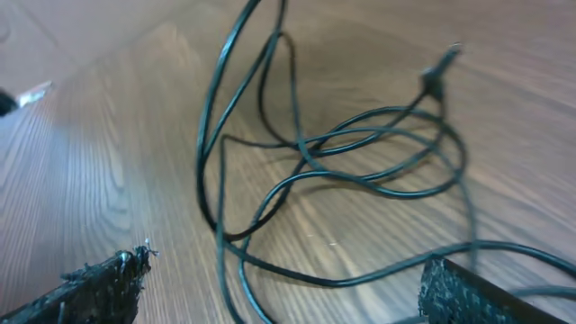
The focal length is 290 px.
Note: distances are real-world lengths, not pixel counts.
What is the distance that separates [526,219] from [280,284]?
6.77 inches

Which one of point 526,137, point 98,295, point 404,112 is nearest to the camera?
point 98,295

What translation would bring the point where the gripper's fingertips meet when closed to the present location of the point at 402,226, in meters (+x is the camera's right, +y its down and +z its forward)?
(0.086, 0.013, 0.118)

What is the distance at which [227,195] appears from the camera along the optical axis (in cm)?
28.5

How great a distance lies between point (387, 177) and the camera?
9.46 inches

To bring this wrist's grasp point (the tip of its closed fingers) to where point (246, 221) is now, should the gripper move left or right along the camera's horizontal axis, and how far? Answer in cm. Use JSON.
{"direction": "left", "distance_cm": 3.5}

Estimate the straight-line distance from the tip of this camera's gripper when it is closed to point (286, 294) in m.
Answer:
0.130

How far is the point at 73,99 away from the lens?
0.570 m

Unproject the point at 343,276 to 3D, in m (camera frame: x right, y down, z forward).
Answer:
(0.040, 0.081, 0.204)

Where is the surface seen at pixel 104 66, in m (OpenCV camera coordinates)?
(-0.391, -0.205, 0.625)

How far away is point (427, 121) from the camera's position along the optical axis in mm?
261

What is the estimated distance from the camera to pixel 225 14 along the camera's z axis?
0.578m

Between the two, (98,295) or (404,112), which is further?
(404,112)

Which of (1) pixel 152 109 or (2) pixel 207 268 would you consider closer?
(2) pixel 207 268

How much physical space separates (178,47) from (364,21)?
0.353m

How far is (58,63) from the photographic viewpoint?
0.632m

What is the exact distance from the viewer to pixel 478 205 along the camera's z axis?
0.204 m

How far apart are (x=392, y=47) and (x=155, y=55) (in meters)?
0.449

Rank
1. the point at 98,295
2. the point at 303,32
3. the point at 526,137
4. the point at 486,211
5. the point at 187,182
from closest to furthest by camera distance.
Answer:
1. the point at 98,295
2. the point at 486,211
3. the point at 526,137
4. the point at 187,182
5. the point at 303,32

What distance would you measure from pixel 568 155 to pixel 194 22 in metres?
0.632

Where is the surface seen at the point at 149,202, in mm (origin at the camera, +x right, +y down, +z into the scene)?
(-148, 45, 317)

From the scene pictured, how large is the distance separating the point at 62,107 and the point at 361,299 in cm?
63.9

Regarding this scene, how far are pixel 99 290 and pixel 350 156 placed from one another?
224mm

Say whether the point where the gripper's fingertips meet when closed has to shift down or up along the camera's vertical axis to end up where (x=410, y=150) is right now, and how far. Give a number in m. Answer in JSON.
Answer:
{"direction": "up", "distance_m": 0.043}

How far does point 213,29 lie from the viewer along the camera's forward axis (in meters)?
0.553

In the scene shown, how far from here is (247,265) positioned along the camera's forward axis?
23.3 centimetres

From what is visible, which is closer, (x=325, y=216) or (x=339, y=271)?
(x=339, y=271)
